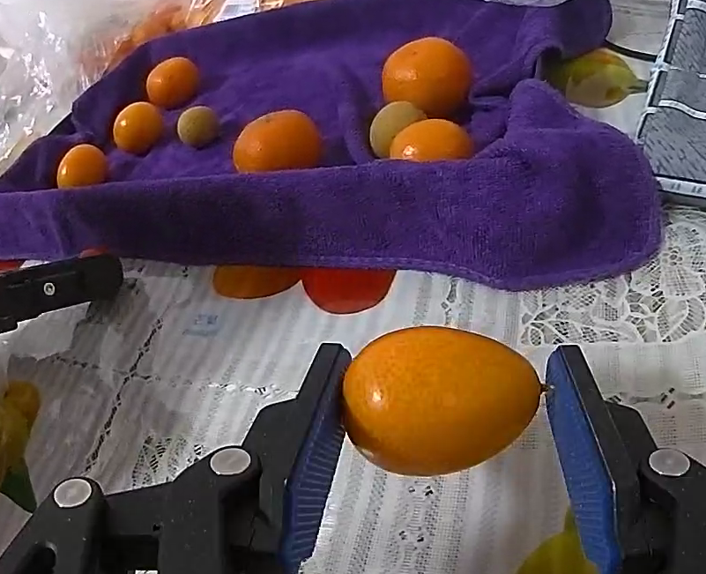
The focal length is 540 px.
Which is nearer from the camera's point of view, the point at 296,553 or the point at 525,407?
the point at 296,553

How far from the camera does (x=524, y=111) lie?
0.590 ft

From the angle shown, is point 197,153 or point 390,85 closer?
point 390,85

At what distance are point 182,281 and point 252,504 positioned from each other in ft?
0.56

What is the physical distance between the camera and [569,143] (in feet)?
0.51

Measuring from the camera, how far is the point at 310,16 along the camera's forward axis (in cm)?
34.9

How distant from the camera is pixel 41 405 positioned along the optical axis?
208mm

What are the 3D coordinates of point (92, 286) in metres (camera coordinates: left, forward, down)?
(0.112, 0.215, 0.003)

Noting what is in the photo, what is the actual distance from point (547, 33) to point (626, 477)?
0.21 metres

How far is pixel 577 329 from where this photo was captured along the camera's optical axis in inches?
6.19

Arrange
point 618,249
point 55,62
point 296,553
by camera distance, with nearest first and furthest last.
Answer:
1. point 296,553
2. point 618,249
3. point 55,62

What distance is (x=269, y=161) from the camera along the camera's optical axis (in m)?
0.23

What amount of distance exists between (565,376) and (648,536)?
1.70 inches

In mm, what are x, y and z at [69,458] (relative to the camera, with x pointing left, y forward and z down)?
(112, 184, 68)

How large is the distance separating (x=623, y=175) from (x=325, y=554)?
5.80 inches

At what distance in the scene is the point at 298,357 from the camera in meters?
0.19

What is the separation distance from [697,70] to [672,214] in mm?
91

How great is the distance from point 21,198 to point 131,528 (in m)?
0.27

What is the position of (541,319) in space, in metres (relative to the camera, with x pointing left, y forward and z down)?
(-0.059, 0.165, 0.011)

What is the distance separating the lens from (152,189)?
0.22m

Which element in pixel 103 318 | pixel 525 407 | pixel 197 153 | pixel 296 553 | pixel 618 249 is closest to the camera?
pixel 296 553

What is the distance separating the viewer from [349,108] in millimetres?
265

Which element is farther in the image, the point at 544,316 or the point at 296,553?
the point at 544,316
